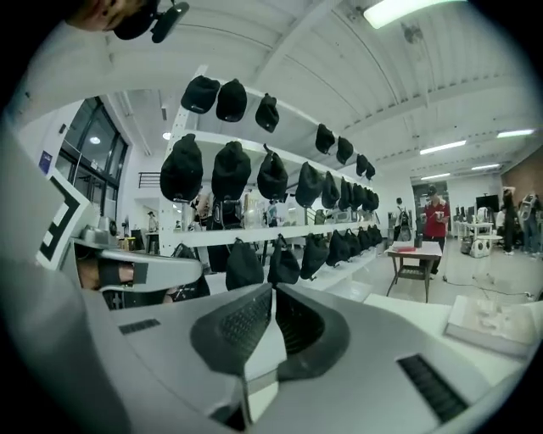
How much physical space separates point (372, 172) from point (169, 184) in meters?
1.910

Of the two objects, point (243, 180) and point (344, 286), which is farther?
point (344, 286)

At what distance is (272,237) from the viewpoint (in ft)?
1.923

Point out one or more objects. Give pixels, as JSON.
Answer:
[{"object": "small table", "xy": [415, 253]}]

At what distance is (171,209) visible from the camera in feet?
1.246

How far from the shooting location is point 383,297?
1.113 feet

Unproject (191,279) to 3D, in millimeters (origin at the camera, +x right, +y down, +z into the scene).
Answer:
(-92, 66, 119)

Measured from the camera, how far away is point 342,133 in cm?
214.1

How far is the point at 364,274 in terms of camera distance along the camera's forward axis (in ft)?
5.508

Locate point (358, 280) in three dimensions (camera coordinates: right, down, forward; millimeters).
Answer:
(1362, 991, 1748)

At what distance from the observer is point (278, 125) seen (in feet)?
2.971

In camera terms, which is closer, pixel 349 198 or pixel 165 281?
pixel 165 281

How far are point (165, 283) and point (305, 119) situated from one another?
3.824 feet

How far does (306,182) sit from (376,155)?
3942 millimetres

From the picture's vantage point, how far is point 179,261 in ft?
0.359

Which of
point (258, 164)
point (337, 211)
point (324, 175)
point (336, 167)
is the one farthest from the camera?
point (336, 167)

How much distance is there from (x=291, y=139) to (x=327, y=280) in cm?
126.0

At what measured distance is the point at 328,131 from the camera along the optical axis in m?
0.791
